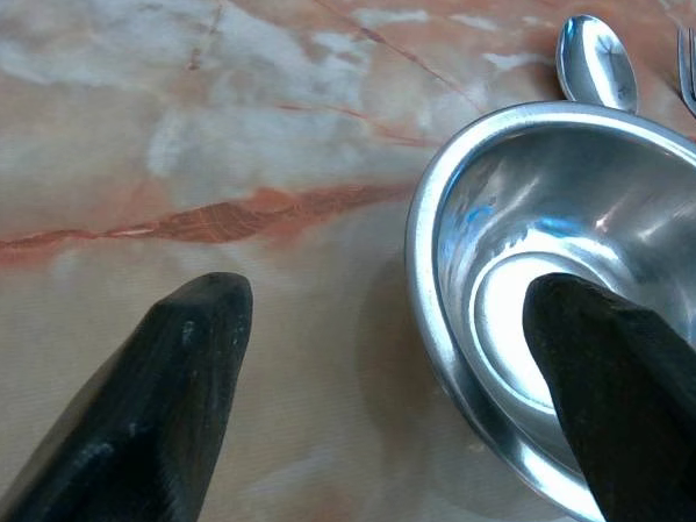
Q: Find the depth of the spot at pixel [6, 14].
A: Roughly 19.3 cm.
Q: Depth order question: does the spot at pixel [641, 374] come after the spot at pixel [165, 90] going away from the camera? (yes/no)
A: No.
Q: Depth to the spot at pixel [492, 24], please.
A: Roughly 23.1 cm.
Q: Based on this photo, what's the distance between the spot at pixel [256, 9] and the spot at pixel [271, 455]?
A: Roughly 18.7 cm.
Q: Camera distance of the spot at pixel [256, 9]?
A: Roughly 21.3 cm.
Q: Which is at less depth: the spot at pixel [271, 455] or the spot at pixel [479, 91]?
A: The spot at pixel [271, 455].
